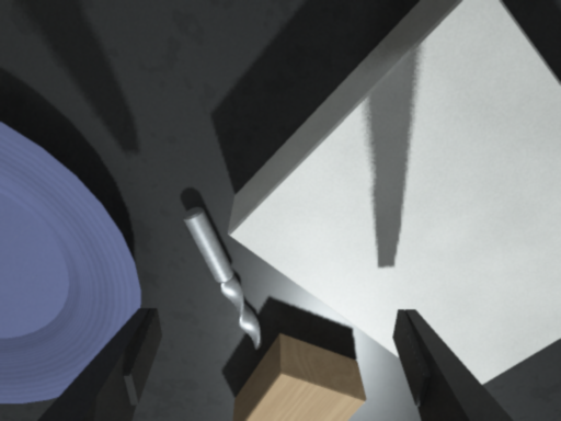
The hand-frame displacement from the fingertips to the block at (300,385) is 1.0 cm to the right, 6.0 cm down and 2.3 cm forward.
Measured from the fingertips, the drill bit is 4.5 cm away.
Point (541,280) lies to the gripper's right.
Measured from the fingertips, the box at (427,189) is 6.6 cm away.
